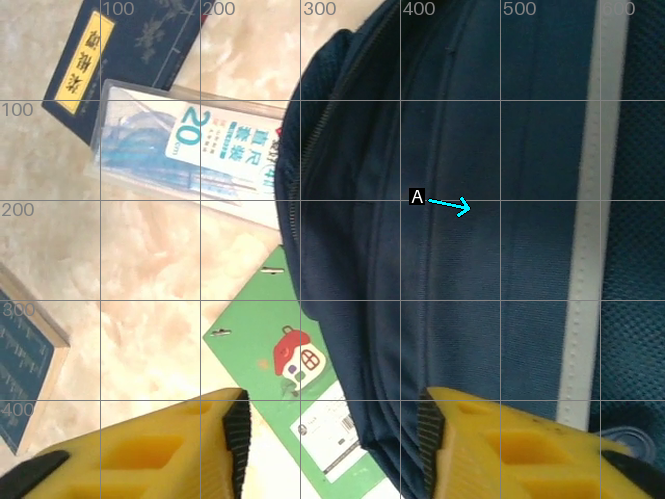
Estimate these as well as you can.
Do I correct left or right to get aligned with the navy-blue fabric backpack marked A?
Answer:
right
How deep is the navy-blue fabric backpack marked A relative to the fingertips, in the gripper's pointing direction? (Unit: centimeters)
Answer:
8.6
